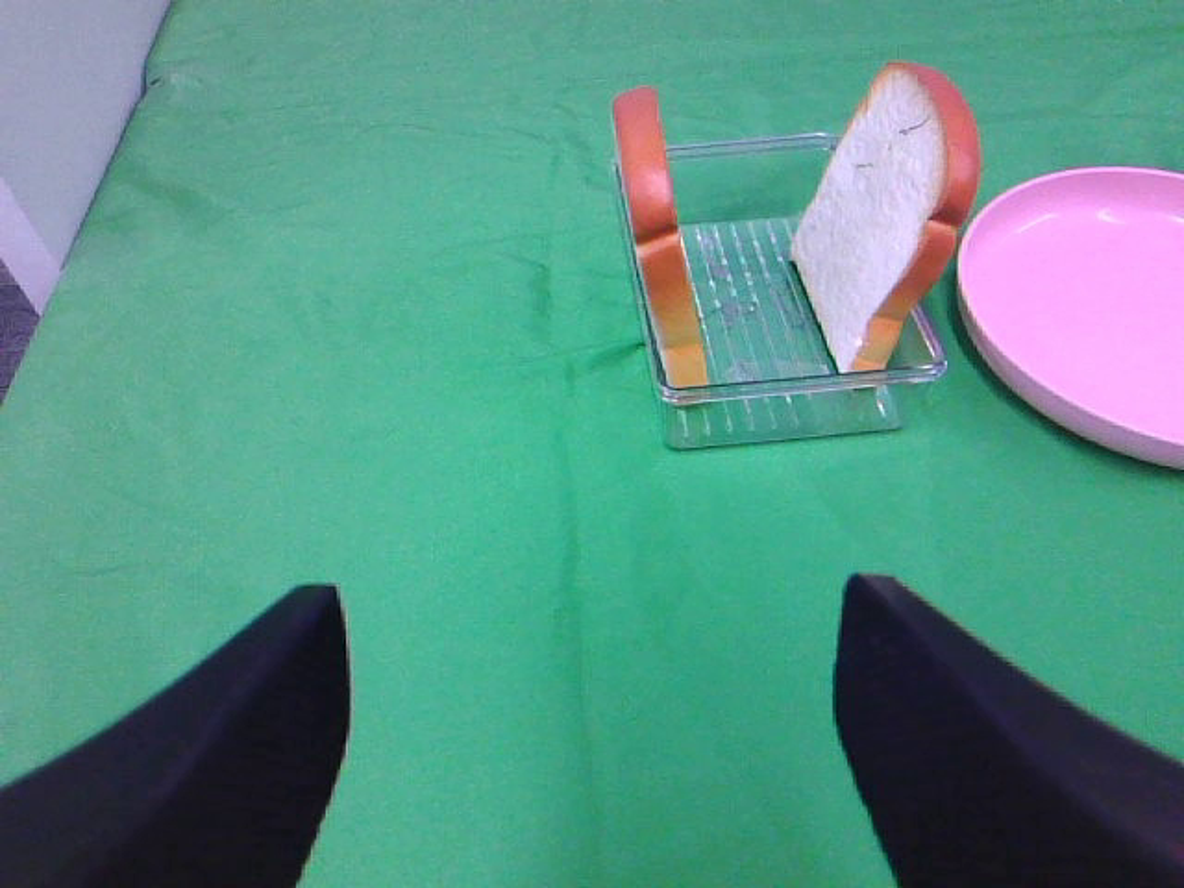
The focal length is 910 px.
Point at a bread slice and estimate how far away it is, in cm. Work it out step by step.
Pixel: (874, 245)
Endpoints: (827, 339), (951, 83)
Size in the image = √((951 - 827)² + (339 - 83)²) = 284 px
Actual size ≈ 13.3 cm
Distance = focal length · actual size / size in the image = 910 · 13.3 / 284 = 42.6 cm
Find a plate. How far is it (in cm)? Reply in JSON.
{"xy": [1070, 259], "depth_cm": 51.4}
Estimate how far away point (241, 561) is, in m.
0.411
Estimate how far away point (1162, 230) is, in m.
0.526
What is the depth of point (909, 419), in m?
0.449
